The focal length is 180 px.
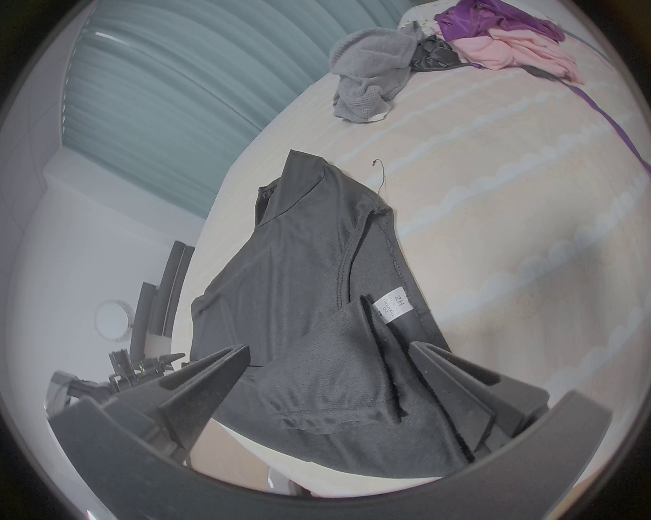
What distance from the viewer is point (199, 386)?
48 millimetres

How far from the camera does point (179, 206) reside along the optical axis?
199.6 centimetres

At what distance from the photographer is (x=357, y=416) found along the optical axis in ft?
0.34

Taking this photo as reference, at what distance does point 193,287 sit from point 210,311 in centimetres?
32.9

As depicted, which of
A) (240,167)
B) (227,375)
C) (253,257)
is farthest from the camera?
(240,167)

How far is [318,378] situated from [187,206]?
283.4cm

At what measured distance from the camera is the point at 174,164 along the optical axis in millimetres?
1408

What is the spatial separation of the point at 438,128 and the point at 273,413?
374 mm

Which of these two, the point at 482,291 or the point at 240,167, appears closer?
the point at 482,291

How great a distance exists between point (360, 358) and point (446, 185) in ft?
0.54

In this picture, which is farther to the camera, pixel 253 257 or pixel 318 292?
pixel 253 257

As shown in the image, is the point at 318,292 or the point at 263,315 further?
the point at 263,315

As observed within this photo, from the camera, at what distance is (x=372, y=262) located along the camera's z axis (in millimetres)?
155

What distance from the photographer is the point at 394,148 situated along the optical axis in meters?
0.18

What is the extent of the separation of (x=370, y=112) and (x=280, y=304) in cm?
30.6

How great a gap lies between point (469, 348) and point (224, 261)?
482 mm

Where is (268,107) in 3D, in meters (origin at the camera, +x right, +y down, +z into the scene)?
(-0.447, -1.192, 1.063)

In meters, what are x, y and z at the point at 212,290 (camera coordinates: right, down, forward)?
(-0.281, 0.076, 0.390)

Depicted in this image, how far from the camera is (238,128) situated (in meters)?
1.20

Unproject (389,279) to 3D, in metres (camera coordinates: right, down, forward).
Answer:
(0.052, 0.016, 0.139)

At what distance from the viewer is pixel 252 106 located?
1.04 m

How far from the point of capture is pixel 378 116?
8.61 inches

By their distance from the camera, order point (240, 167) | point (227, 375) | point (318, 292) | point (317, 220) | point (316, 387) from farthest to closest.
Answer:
1. point (240, 167)
2. point (317, 220)
3. point (318, 292)
4. point (316, 387)
5. point (227, 375)
